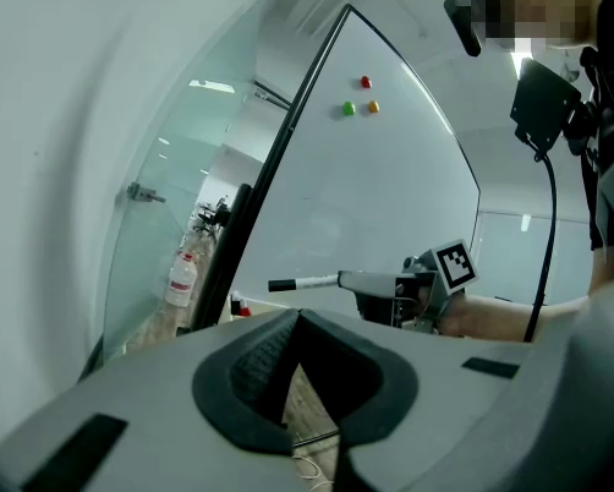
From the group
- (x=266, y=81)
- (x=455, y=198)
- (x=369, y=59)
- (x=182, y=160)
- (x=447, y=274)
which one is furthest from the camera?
(x=266, y=81)

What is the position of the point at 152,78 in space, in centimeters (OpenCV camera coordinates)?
(-54.4, -56.7, 35.6)

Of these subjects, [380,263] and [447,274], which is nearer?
[447,274]

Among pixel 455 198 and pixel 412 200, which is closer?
pixel 412 200

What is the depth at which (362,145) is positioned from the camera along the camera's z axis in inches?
13.22

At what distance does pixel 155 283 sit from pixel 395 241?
1551mm

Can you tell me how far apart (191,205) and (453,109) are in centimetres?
391.6

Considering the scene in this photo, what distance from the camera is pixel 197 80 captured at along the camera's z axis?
621mm

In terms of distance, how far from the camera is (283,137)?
253mm

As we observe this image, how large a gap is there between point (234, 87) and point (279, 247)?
1557 millimetres

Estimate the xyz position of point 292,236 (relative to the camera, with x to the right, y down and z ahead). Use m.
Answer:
(-0.023, -0.015, 0.305)

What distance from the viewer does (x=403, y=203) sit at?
0.437m

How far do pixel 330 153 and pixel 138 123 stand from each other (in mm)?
741

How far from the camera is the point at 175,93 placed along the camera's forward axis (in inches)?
21.15

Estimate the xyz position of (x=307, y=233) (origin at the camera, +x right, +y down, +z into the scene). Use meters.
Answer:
(0.001, -0.022, 0.317)

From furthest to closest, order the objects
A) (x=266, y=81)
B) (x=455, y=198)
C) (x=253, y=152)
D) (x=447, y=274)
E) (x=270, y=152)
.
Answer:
(x=253, y=152)
(x=266, y=81)
(x=455, y=198)
(x=270, y=152)
(x=447, y=274)

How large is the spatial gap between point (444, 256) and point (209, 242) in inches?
154.07

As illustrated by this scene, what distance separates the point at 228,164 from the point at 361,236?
3571 mm

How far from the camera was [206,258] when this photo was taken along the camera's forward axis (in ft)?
9.317

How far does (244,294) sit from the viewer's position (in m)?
0.286

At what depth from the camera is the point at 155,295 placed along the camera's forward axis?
1207mm

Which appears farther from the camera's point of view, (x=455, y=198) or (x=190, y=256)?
(x=190, y=256)

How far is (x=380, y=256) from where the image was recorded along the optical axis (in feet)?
1.411
